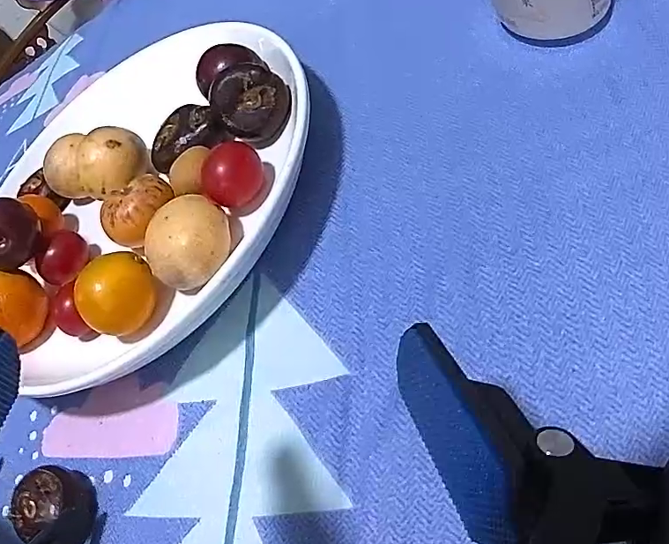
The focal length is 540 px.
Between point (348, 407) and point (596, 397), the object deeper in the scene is point (348, 407).
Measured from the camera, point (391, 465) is 177 mm away.
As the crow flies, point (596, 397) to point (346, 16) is 264 mm.
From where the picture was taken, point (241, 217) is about 253 mm away.
